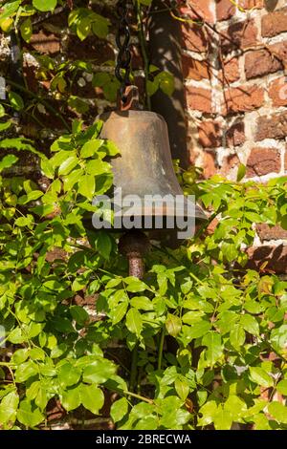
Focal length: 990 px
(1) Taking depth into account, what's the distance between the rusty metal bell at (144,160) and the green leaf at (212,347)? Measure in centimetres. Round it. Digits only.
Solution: 39
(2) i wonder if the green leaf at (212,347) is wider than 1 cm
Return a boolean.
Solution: True
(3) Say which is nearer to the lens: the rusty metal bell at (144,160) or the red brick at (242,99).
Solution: rusty metal bell
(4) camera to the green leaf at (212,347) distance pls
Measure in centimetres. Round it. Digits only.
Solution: 187
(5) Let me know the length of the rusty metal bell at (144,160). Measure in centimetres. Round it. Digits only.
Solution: 25
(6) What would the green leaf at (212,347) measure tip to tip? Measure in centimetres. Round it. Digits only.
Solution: 6
